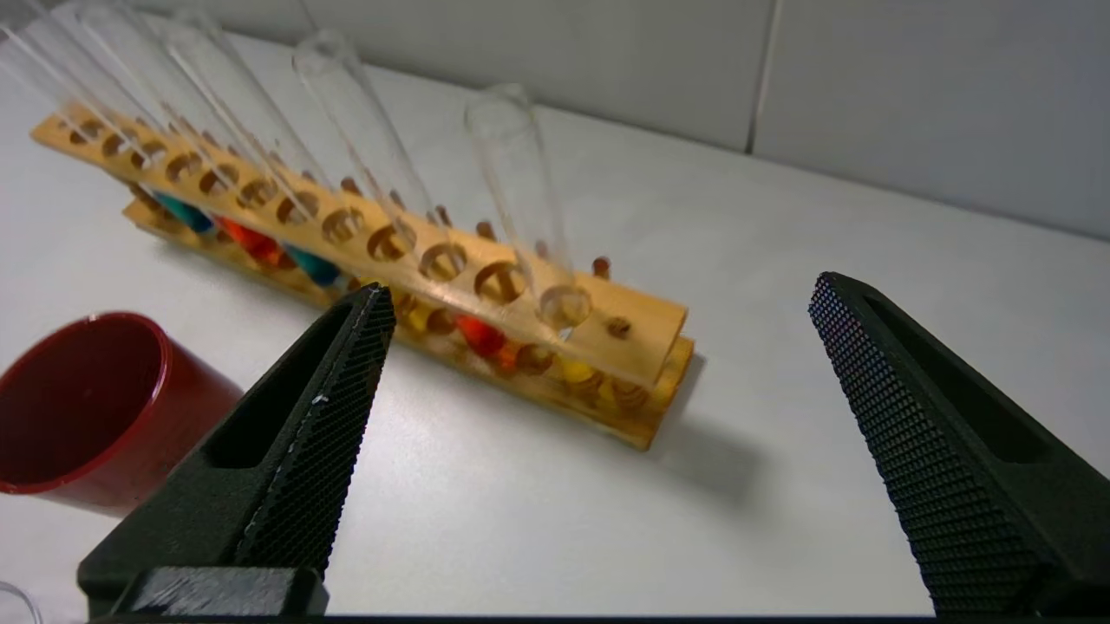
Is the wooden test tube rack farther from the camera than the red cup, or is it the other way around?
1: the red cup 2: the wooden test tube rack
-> 1: the red cup
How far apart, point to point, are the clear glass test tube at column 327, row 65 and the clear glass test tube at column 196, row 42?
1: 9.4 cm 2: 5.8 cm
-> 2: 5.8 cm
